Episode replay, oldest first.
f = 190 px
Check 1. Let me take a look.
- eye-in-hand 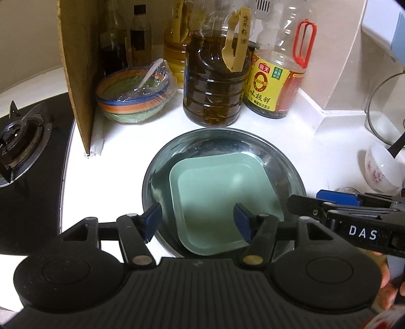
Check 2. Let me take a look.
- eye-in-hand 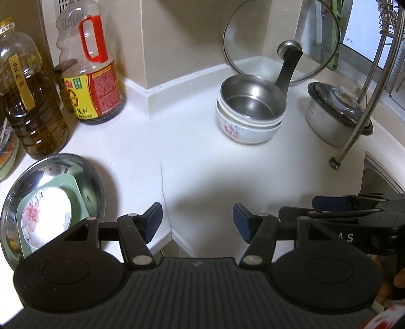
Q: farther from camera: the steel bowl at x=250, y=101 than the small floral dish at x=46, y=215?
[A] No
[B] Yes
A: [B] Yes
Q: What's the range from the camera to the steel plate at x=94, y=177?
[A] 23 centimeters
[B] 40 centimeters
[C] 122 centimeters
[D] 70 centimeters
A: [A] 23 centimeters
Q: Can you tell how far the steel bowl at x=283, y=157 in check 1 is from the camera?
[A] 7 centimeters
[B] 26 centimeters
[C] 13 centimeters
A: [B] 26 centimeters
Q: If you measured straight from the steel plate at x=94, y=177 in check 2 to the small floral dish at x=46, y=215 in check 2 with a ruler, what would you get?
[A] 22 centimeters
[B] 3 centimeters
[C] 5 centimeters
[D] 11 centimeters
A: [D] 11 centimeters
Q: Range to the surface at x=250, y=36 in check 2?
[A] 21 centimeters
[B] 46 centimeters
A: [B] 46 centimeters
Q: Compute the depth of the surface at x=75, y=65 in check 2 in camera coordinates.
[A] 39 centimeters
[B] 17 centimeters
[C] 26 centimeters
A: [C] 26 centimeters
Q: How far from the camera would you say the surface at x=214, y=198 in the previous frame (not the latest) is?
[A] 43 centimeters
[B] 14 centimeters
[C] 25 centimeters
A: [C] 25 centimeters
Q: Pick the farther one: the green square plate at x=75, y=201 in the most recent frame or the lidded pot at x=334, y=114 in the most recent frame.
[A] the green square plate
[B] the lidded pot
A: [B] the lidded pot
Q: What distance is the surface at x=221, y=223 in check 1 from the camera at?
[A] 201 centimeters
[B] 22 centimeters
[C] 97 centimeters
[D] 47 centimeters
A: [B] 22 centimeters
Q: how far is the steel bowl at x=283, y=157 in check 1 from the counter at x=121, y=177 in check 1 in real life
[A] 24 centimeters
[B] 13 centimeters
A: [A] 24 centimeters
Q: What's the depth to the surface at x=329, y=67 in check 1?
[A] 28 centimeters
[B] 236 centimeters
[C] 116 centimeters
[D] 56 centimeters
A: [A] 28 centimeters
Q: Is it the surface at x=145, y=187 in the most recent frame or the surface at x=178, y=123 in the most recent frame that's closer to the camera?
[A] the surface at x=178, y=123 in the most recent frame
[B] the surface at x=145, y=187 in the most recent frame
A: [B] the surface at x=145, y=187 in the most recent frame
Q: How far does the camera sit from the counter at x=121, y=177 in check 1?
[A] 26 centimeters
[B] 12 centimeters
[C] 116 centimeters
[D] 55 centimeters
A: [A] 26 centimeters
